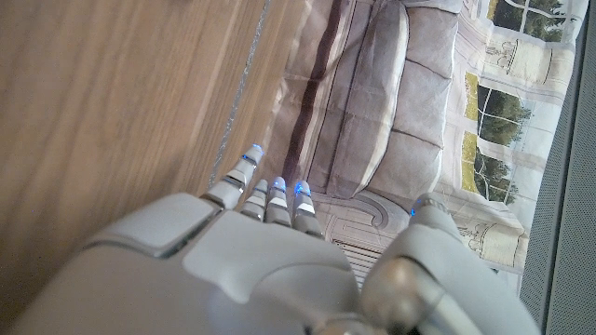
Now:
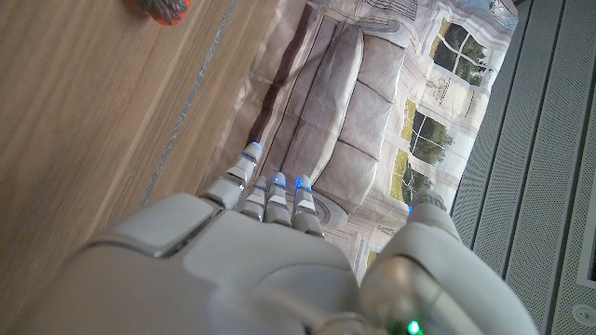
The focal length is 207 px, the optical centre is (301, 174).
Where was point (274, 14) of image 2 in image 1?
[304, 6]
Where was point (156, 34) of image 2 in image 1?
[204, 16]
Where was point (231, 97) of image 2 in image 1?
[269, 101]
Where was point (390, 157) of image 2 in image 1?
[456, 142]
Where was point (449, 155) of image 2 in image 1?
[528, 132]
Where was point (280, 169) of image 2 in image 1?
[329, 171]
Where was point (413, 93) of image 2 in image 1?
[472, 64]
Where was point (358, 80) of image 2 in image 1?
[408, 59]
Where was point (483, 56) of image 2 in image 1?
[559, 4]
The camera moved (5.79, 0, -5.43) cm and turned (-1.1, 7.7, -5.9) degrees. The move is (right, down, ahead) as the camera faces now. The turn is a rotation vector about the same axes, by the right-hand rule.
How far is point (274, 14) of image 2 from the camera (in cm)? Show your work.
In image 1: (304, 6)
Lens distortion: small, but non-square pixels can throw off triangulation
Depth by eye: about 63.1 cm
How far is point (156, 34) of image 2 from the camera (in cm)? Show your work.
In image 1: (204, 16)
Lens distortion: small, but non-square pixels can throw off triangulation
Depth by eye: about 20.9 cm
